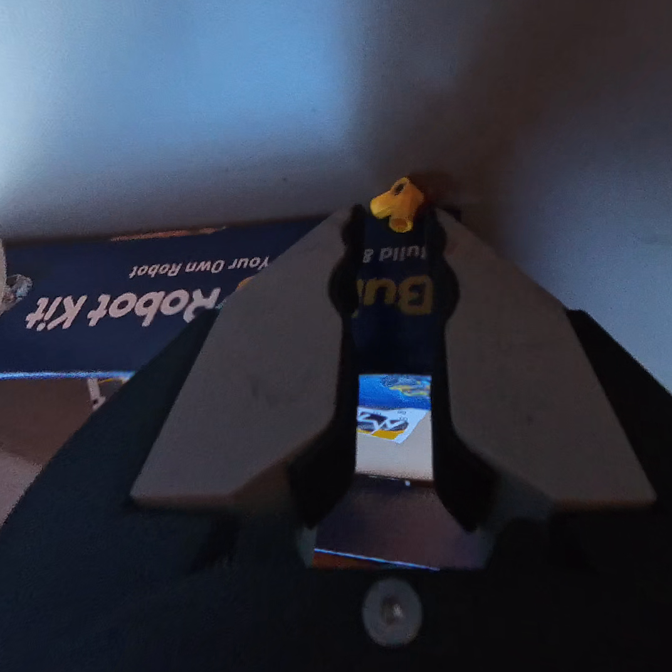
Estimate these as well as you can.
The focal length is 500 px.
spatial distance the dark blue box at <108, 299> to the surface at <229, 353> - 0.112 metres
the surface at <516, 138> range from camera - 0.124 metres
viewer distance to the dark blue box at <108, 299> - 0.183 metres
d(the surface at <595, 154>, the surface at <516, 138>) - 0.022 metres
